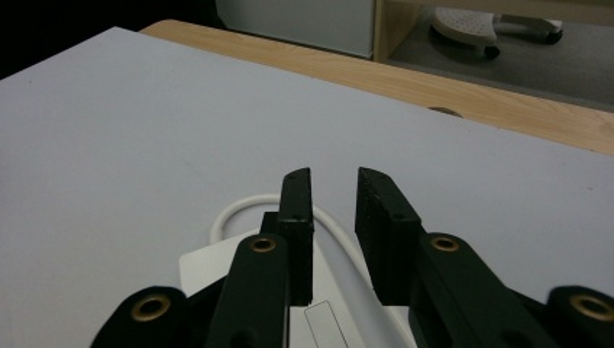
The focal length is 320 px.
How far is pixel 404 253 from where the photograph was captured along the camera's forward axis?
0.075 m

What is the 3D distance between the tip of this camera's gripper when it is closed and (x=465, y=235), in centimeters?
14.9

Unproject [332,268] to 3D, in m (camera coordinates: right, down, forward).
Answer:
(0.017, 0.063, 0.209)

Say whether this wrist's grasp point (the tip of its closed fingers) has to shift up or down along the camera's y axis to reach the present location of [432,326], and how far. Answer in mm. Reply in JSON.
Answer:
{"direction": "down", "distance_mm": 25}

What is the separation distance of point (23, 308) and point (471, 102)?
431 millimetres

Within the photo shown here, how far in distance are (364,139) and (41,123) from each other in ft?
1.195

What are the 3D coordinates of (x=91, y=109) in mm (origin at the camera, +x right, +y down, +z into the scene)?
(-253, -76, 369)

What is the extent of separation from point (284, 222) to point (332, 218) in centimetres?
15.6

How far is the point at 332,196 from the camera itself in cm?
24.9

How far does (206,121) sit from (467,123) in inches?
10.19

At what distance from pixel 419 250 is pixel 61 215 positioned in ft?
0.978

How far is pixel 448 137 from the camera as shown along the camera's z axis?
0.930 ft

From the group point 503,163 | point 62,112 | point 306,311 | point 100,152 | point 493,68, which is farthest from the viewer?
point 493,68

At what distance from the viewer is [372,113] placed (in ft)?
1.036

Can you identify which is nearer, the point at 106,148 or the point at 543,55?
the point at 106,148

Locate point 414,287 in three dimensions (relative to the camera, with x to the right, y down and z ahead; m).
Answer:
(0.026, 0.027, 0.075)

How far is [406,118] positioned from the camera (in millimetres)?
307

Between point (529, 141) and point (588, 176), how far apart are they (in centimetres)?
4.9

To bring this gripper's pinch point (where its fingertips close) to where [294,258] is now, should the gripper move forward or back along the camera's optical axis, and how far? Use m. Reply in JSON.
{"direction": "back", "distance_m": 0.035}

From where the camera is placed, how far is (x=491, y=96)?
1.154 feet

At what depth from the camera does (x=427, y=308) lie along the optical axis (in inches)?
2.65

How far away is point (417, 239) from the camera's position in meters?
0.074

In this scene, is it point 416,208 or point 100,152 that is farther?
point 100,152

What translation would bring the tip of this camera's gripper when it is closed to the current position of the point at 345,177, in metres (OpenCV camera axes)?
(0.023, -0.003, 0.149)

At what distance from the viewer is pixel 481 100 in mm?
348

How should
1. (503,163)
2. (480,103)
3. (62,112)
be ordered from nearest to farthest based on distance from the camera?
(503,163), (480,103), (62,112)

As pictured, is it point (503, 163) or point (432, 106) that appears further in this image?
point (432, 106)
